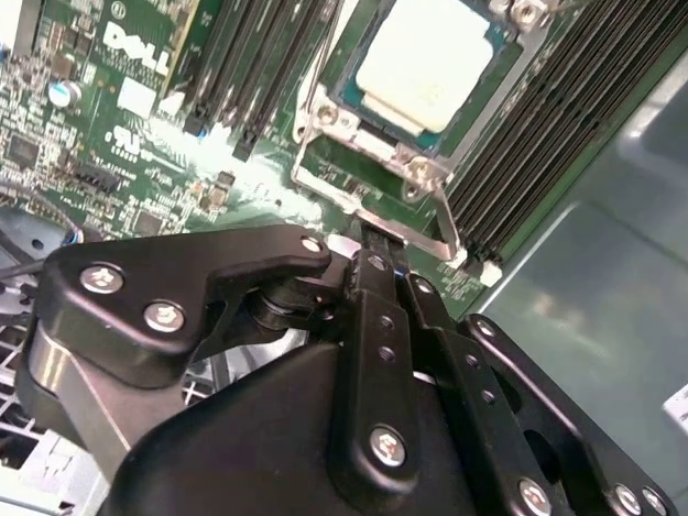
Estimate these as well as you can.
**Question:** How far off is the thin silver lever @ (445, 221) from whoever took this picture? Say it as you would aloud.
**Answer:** Eight inches.

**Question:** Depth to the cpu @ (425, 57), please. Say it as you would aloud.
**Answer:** Seven inches.

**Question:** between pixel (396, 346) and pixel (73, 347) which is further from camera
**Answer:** Pixel (396, 346).

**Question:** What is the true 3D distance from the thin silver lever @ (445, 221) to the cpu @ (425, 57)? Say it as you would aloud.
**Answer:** Three inches.

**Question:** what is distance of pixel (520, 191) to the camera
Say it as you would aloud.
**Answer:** Eight inches.

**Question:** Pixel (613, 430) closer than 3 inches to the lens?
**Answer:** No.

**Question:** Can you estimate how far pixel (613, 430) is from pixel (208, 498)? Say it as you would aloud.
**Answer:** Five inches.

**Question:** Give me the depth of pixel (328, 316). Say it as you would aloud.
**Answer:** Five inches.

